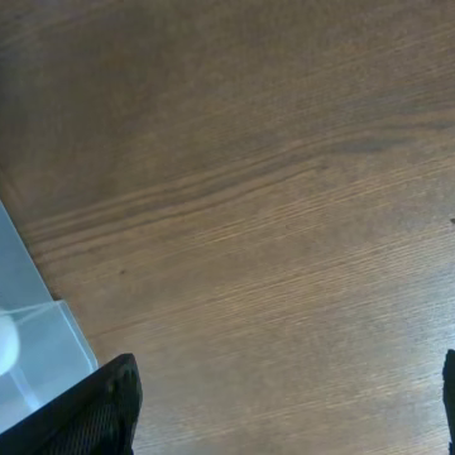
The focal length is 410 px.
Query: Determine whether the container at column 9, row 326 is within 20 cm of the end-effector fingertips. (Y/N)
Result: N
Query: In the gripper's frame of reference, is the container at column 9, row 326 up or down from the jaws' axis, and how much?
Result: 14.4 cm down
